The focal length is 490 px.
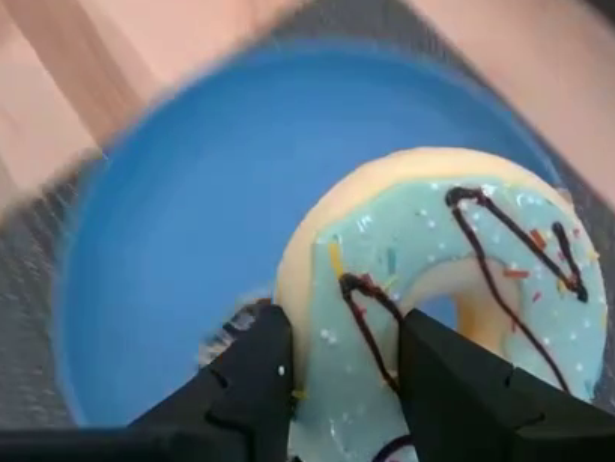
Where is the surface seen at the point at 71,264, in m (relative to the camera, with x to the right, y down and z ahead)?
(-0.092, 0.013, 0.188)

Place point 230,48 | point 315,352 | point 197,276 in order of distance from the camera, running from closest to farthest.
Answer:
point 315,352 → point 197,276 → point 230,48

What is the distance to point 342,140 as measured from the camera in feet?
0.69

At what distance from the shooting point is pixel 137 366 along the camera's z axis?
194 millimetres

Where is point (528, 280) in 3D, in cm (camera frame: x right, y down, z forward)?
(4.4, 1.0, 9.8)

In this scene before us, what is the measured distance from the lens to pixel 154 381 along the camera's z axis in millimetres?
196

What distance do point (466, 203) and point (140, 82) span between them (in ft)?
0.65

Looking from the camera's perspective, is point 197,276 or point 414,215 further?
point 197,276

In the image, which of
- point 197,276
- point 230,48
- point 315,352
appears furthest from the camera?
point 230,48

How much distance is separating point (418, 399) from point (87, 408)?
0.14m

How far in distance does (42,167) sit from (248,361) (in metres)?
0.20

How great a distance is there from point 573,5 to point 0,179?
0.940 feet

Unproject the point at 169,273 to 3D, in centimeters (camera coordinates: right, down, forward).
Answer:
(-5.9, 1.8, 20.8)

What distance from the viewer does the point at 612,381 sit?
18.9cm

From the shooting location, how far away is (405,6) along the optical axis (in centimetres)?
24.1

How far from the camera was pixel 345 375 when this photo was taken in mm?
92

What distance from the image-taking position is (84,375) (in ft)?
0.59

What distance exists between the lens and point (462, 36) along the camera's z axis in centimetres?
23.3

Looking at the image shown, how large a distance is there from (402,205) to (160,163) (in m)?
0.14

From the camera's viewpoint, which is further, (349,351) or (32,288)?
(32,288)

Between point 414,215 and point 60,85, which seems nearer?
point 414,215

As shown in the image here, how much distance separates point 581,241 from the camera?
0.10 metres

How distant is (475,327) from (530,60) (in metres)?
0.17
